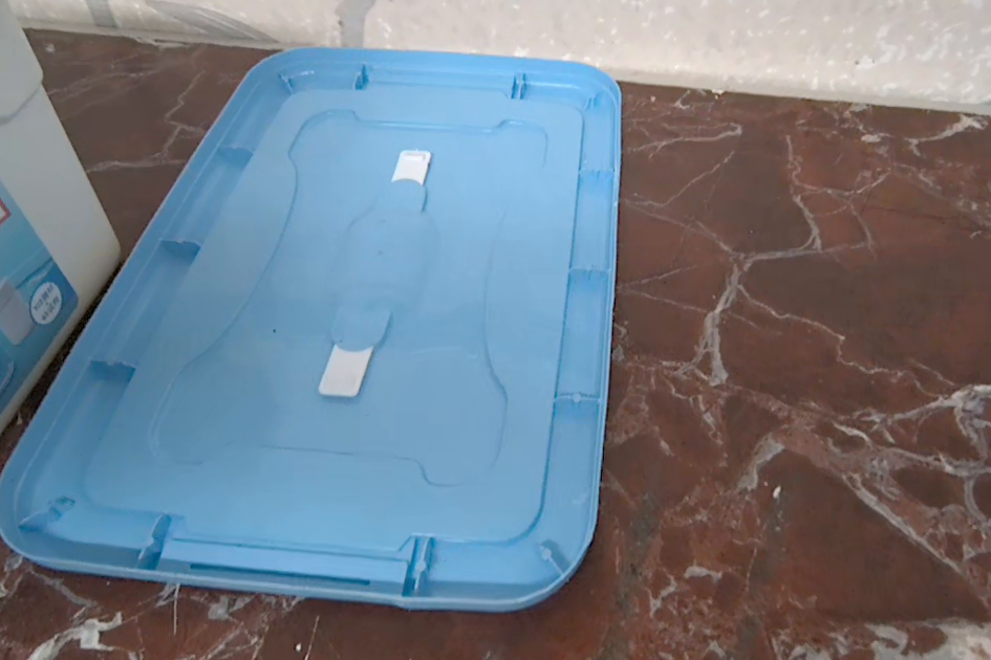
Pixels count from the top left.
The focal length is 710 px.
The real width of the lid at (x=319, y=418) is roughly 25 cm.
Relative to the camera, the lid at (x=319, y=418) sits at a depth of 32 cm.
